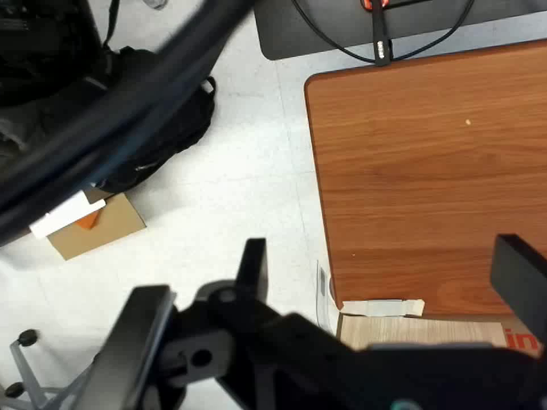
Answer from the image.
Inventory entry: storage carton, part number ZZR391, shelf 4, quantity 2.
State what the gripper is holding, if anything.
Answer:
The gripper isn't holding anything.
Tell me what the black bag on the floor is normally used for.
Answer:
It is normally used for carrying belongings.
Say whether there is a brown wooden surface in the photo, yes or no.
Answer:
Yes, there is.
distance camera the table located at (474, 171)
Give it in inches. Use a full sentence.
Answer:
The table located at (474, 171) is at a depth of 19.9 in.
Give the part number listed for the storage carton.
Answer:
ZZR391
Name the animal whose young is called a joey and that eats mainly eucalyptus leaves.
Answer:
The koala
